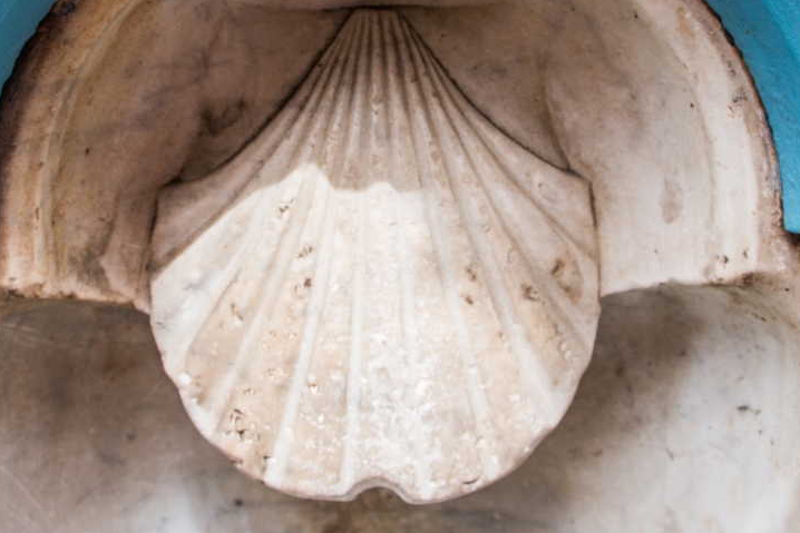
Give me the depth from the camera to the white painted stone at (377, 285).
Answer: approximately 25.1 inches
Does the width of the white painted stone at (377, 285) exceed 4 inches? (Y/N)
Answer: Y
